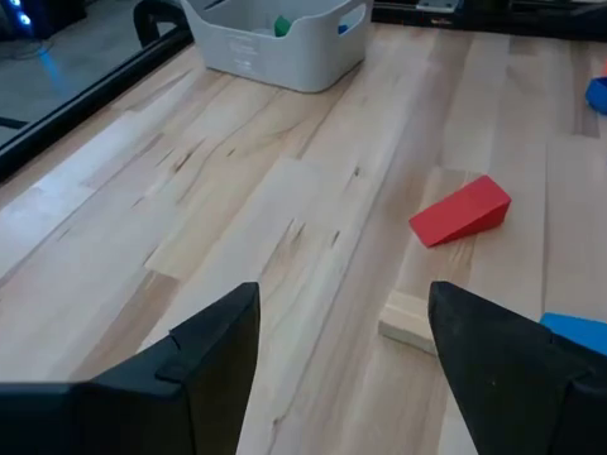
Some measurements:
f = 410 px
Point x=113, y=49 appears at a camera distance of 104.1 in.
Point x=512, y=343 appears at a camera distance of 2.8 in.
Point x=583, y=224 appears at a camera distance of 11.4 in.
